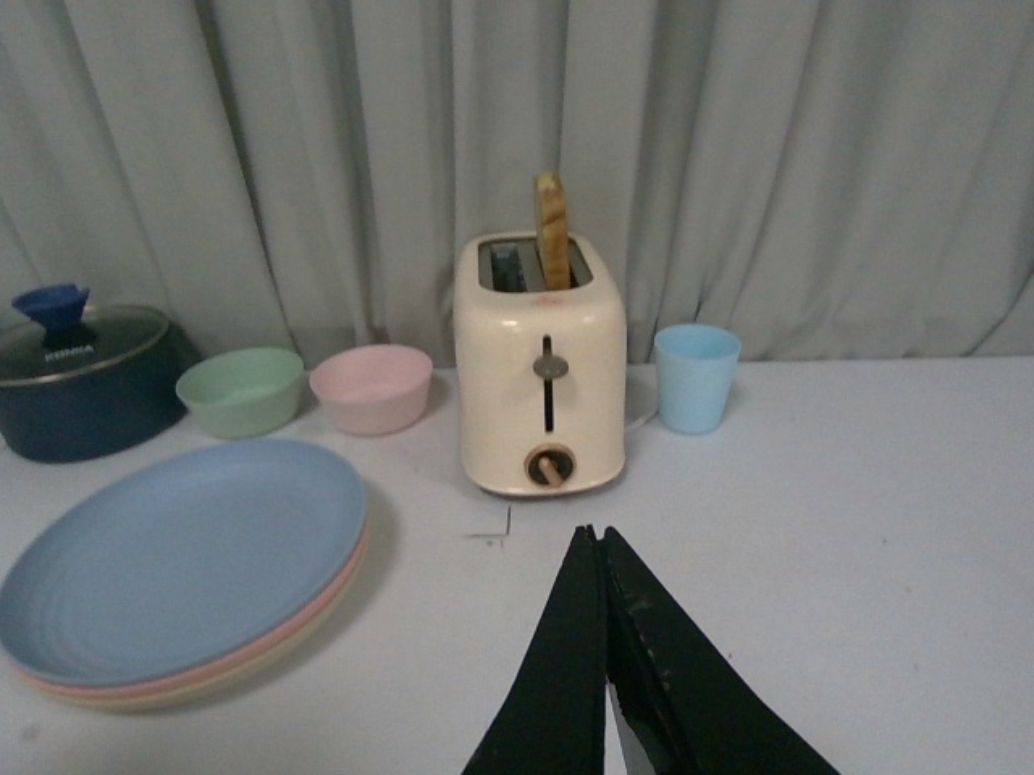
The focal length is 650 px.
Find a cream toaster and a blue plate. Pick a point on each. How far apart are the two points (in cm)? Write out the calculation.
Cream toaster: pixel (540, 354), depth ≈ 44.6 cm
Blue plate: pixel (202, 549), depth ≈ 47.5 cm
Difference in the image plane ≈ 28.8 cm
Depth difference = 47.5 - 44.6 = 2.9 cm
Straight-line distance = sqrt(difference in the image plane^2 + depth difference^2) = sqrt(28.8^2 + 2.9^2) = 28.9 cm
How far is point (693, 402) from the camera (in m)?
0.577
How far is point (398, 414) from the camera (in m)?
0.603
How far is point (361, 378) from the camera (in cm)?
67.1
